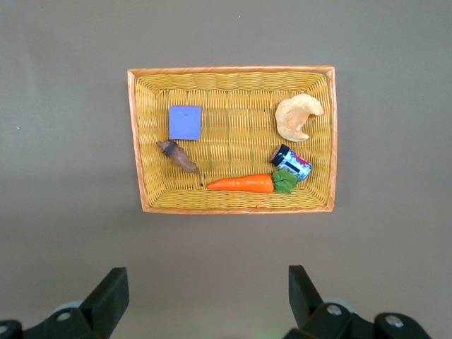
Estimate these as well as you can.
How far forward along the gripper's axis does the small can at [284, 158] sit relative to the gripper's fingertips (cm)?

39.5 cm forward.

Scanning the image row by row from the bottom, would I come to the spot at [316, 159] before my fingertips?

No.

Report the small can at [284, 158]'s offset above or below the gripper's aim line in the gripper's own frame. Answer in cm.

For the arm to point straight at the small can at [284, 158], its up/down shift in gripper coordinates is 3.9 cm up.

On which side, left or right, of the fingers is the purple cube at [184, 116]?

Left.

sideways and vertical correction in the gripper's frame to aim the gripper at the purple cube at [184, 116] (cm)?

It's 6.9 cm to the left and 12.0 cm up.

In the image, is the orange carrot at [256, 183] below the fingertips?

No.

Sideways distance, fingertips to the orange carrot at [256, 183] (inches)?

Best guess: 3.0 in to the right.

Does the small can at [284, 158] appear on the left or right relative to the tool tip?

right

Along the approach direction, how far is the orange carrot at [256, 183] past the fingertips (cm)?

Around 41.3 cm to go.

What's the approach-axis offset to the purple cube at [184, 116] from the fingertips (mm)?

It's 381 mm.

